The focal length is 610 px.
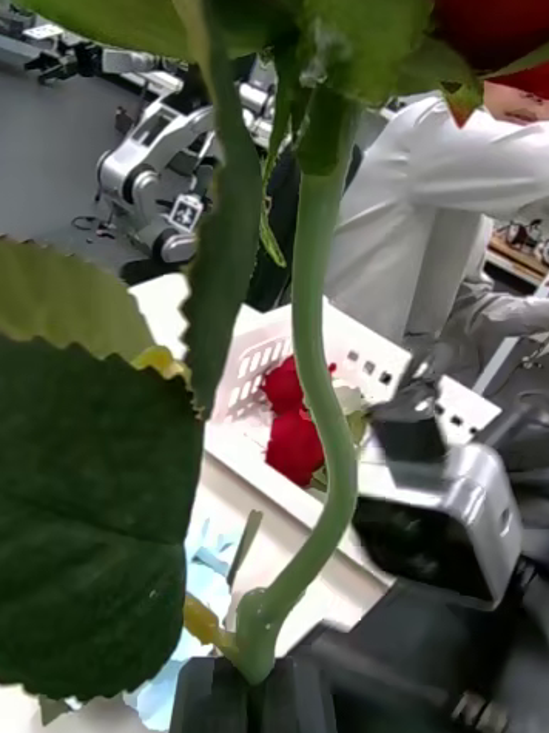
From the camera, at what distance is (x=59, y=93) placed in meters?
4.99

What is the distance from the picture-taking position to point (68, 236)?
233.6cm

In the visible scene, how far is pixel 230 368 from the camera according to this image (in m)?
0.63

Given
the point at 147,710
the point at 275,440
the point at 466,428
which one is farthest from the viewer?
the point at 466,428

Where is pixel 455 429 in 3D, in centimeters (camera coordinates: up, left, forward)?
(-7.8, -22.1, 74.3)

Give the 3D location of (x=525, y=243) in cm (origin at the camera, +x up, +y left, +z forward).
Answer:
(53.1, -107.6, 262.5)

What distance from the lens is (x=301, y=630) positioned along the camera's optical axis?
48.5 centimetres

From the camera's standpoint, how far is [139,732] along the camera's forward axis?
0.37 metres

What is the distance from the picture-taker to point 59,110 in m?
4.54

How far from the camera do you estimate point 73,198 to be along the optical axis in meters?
3.23

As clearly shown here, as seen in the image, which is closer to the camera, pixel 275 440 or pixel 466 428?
pixel 275 440

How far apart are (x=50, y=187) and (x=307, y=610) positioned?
10.532 feet

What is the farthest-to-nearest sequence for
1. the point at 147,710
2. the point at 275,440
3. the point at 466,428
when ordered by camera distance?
the point at 466,428, the point at 275,440, the point at 147,710

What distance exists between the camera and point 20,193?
302.9 cm

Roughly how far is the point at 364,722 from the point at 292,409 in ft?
1.46

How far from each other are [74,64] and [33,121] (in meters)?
2.62

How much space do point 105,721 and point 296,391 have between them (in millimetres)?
369

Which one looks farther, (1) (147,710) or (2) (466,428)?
(2) (466,428)

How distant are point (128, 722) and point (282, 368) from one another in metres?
0.40

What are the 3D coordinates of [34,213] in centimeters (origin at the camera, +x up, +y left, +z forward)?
(74.4, 116.6, 291.3)

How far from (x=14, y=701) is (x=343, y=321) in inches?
21.62

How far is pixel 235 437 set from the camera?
659 mm
